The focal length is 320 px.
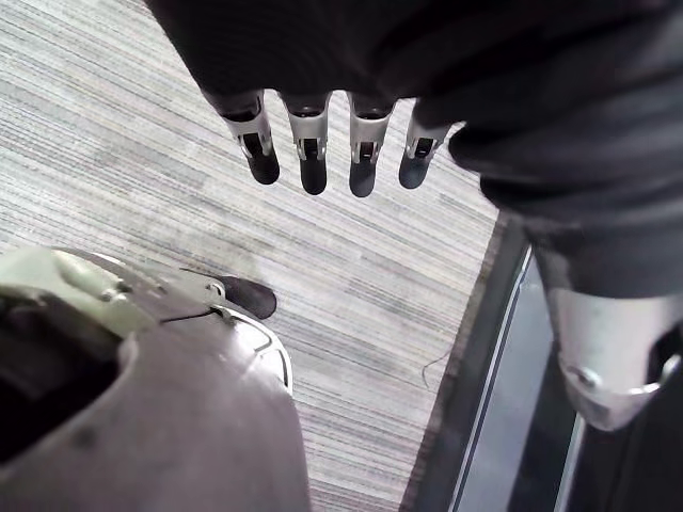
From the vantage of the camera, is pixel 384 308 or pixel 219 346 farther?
pixel 384 308

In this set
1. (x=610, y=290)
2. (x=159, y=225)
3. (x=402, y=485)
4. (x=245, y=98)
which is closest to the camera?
(x=610, y=290)

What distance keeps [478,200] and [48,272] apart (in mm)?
685

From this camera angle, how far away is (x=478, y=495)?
48.7 cm

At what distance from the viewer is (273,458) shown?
135 millimetres

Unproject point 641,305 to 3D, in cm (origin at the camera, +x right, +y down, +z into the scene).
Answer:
(6.0, 0.8, 6.7)

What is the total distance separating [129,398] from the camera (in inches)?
3.70

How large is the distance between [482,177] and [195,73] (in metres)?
0.07

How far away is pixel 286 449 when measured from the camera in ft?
0.49

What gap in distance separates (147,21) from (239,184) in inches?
12.00

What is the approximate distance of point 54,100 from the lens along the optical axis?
49.0 cm

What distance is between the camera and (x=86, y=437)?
0.243 feet

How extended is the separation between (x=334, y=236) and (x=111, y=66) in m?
0.45

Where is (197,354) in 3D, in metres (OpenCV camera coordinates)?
(-0.066, 0.039, 0.140)

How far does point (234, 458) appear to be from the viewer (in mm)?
110

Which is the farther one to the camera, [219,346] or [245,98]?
[219,346]

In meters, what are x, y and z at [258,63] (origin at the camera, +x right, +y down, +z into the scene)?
(-0.021, -0.045, 0.073)

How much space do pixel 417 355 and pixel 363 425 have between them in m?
0.16

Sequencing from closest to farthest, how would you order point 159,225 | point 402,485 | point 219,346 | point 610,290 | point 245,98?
1. point 610,290
2. point 245,98
3. point 219,346
4. point 159,225
5. point 402,485

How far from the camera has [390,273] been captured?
0.61 m

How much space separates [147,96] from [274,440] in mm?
601

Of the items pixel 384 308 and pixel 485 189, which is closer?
pixel 485 189

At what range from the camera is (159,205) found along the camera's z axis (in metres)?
0.52
